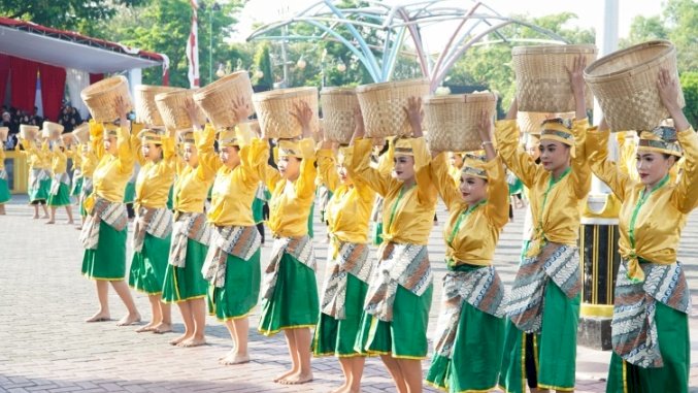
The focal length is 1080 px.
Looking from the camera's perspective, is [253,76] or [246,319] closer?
[246,319]

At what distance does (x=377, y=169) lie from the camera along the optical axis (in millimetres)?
6859

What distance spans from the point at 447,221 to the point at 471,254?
288 millimetres

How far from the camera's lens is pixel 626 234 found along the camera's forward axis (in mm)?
5488

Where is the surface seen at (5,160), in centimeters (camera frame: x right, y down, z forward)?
(-945, -99, 2972)

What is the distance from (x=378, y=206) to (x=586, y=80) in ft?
25.7

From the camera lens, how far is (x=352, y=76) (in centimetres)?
5897

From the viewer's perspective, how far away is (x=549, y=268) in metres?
5.96

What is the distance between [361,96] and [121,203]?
4213 mm

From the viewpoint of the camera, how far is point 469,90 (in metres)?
49.9

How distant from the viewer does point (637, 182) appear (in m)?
5.63

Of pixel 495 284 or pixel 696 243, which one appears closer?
pixel 495 284

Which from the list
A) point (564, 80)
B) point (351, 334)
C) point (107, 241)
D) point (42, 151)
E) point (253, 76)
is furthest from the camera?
point (253, 76)

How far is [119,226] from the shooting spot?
392 inches

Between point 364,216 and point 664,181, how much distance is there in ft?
7.83

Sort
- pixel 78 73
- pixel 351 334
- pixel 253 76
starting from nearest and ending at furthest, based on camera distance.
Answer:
pixel 351 334 → pixel 78 73 → pixel 253 76

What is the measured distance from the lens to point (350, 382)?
23.1 feet

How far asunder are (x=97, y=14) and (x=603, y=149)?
31582 millimetres

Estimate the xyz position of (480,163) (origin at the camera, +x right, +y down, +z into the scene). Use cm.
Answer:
(74, -19, 607)

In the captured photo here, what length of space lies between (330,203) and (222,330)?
2.61 meters

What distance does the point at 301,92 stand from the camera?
7.32 m

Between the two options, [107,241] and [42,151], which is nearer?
[107,241]

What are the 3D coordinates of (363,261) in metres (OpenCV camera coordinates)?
(0.10, 0.44, 7.26)
